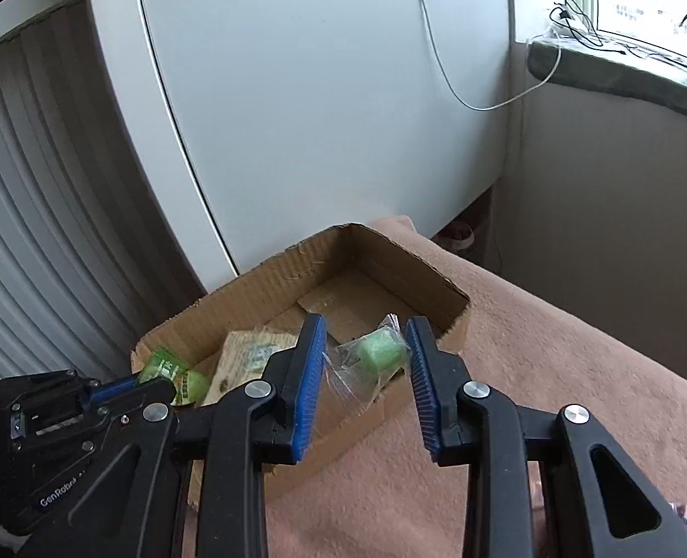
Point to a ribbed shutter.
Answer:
(1,194)

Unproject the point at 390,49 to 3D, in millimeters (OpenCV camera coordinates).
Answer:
(54, -270, 336)

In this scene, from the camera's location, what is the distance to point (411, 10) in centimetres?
31.9

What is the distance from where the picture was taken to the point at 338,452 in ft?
0.756

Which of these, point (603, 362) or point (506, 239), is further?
point (506, 239)

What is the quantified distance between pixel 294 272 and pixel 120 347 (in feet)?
1.049

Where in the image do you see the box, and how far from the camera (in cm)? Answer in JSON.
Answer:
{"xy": [261, 288], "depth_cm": 32.8}

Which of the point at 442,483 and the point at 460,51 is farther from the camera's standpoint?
the point at 460,51

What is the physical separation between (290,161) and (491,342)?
0.870ft

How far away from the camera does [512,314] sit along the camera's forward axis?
302mm

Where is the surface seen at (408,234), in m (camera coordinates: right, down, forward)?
(0.082, -0.056, 0.422)

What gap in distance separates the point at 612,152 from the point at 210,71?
0.659 m

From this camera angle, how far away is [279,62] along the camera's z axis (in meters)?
0.264

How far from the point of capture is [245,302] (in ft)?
1.060

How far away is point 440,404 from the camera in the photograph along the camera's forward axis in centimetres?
7.4

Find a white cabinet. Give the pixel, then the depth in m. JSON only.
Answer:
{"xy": [305, 83], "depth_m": 0.294}

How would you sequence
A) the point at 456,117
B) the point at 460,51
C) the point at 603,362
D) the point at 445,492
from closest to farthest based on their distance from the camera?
1. the point at 445,492
2. the point at 603,362
3. the point at 460,51
4. the point at 456,117

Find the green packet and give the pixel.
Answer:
(173, 376)

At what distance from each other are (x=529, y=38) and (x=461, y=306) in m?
0.595

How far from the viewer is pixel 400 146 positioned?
0.431 metres

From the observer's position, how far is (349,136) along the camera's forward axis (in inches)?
14.38
